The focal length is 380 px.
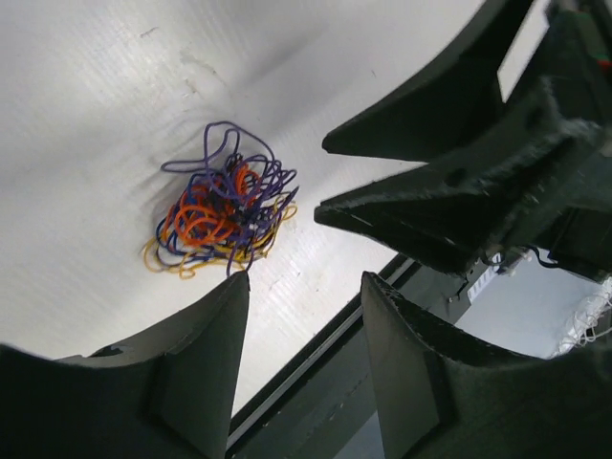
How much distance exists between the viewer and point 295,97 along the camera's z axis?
0.26 metres

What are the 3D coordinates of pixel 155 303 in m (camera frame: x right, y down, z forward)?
(-0.103, 0.046, 0.252)

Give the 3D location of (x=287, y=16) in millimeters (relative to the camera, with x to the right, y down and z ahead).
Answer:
(-13, -138, 235)

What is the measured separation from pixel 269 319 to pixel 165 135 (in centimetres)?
16.7

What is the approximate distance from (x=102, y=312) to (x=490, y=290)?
0.47m

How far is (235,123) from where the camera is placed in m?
0.24

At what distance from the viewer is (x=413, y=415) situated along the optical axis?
7.8 centimetres

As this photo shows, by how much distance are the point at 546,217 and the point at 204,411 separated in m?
0.14

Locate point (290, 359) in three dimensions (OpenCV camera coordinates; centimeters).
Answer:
(-1.7, 11.3, 34.3)

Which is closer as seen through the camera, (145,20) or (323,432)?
(145,20)

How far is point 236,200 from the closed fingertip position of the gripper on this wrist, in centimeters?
9.2

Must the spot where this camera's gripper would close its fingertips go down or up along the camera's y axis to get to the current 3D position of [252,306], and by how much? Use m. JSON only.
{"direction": "down", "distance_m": 0.039}

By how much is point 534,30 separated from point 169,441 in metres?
0.47

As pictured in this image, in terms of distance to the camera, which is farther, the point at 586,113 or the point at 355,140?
the point at 355,140

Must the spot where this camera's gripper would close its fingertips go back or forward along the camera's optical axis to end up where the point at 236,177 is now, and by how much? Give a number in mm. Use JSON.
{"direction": "forward", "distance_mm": 81}

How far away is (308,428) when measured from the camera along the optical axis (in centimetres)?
38.6

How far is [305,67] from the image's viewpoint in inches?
9.99

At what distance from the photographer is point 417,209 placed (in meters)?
0.17

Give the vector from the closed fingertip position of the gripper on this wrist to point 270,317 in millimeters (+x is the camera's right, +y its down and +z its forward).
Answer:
(-30, 51, 163)

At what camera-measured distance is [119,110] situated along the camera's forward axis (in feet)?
0.66

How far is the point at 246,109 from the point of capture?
0.24m

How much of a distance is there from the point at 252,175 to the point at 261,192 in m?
0.01

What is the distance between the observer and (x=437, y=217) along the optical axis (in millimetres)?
173

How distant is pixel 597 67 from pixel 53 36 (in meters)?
0.22

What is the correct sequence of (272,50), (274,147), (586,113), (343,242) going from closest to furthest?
(586,113)
(272,50)
(274,147)
(343,242)

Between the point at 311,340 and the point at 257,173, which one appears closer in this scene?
the point at 257,173

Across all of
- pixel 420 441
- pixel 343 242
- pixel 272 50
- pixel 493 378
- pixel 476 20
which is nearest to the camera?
pixel 493 378
